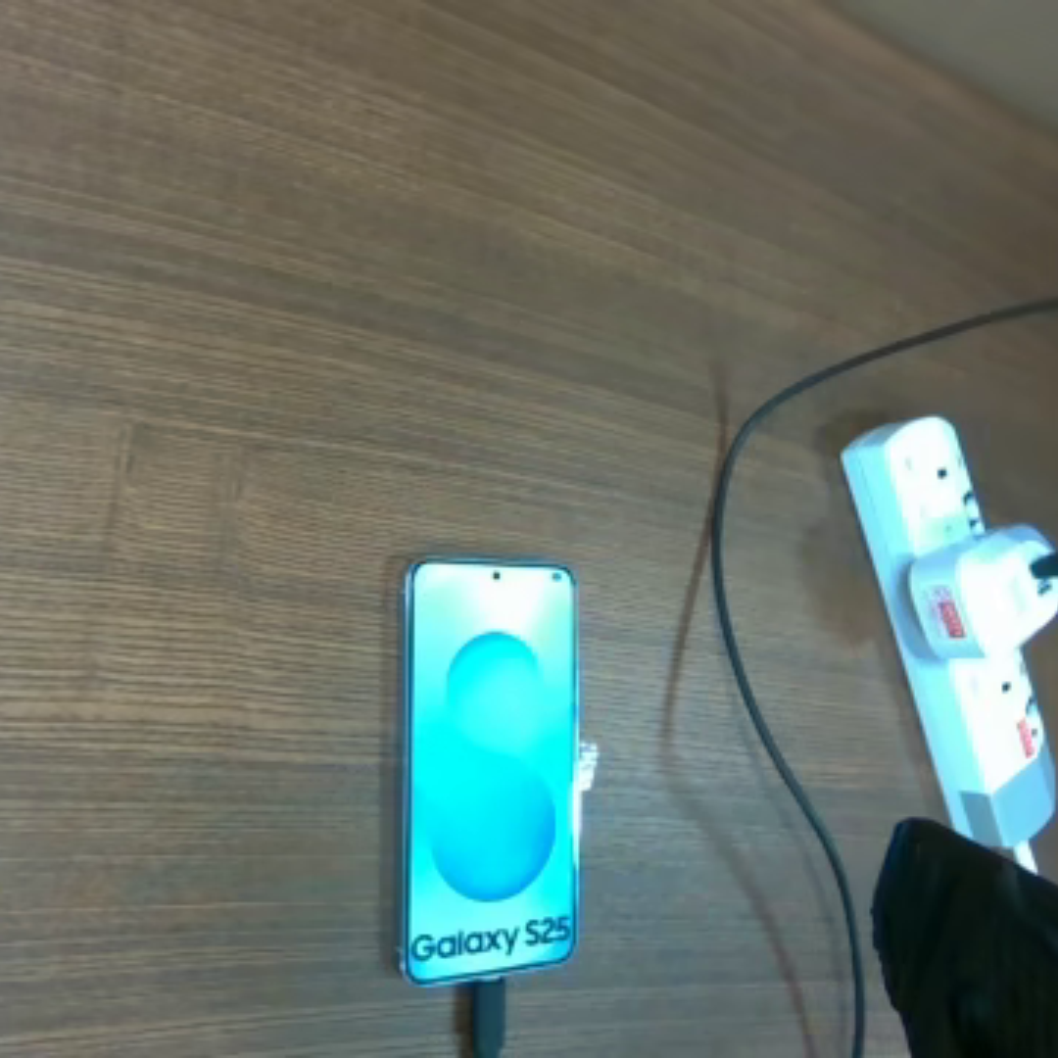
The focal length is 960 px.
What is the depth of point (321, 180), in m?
0.346
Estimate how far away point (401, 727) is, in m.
0.337
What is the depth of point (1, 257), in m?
0.294
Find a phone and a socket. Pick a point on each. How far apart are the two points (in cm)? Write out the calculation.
Phone: pixel (489, 627), depth ~ 34.8 cm
Socket: pixel (906, 468), depth ~ 43.7 cm
Difference in the image plane ~ 20.8 cm
Depth difference = 43.7 - 34.8 = 8.9 cm
Straight-line distance = sqrt(difference in the image plane**2 + depth difference**2) = sqrt(20.8**2 + 8.9**2) = 22.6 cm
